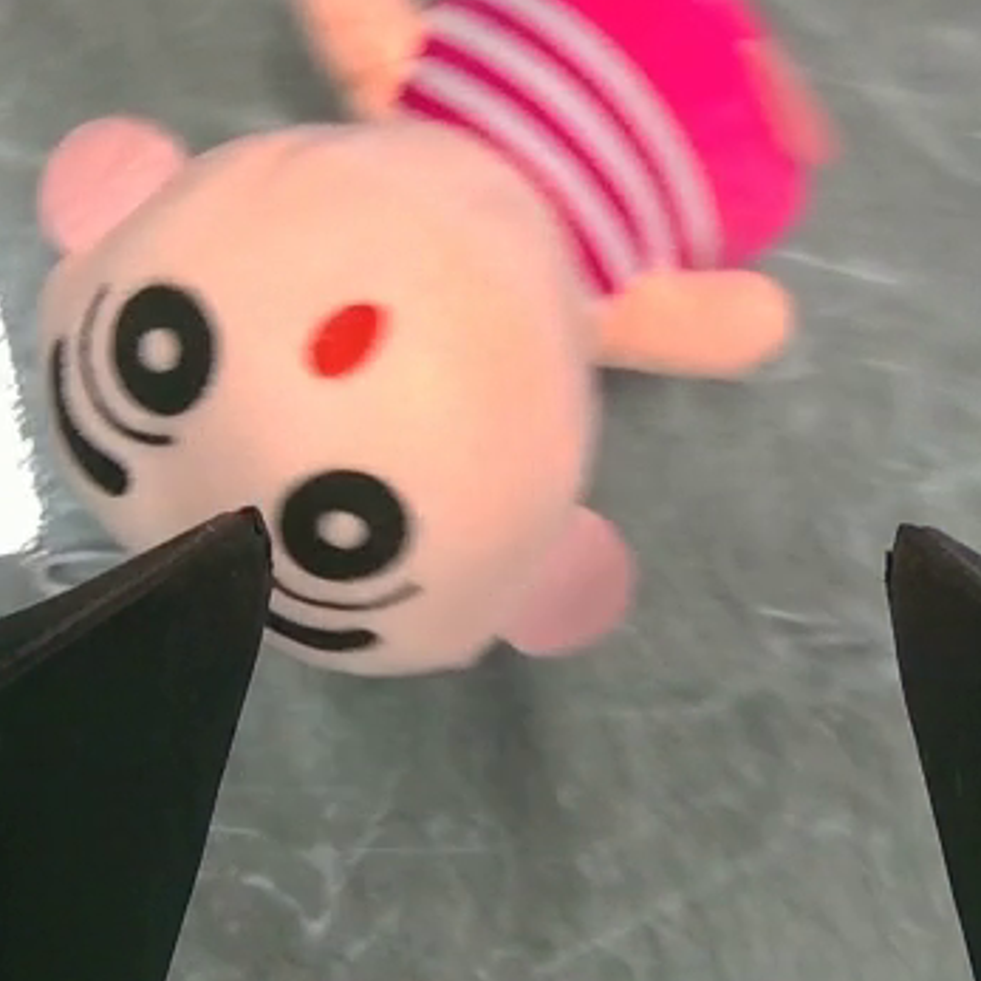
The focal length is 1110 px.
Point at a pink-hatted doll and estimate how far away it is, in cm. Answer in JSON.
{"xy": [346, 329], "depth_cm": 18.3}
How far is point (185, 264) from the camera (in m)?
0.19
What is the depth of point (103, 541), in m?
0.26
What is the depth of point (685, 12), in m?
0.23
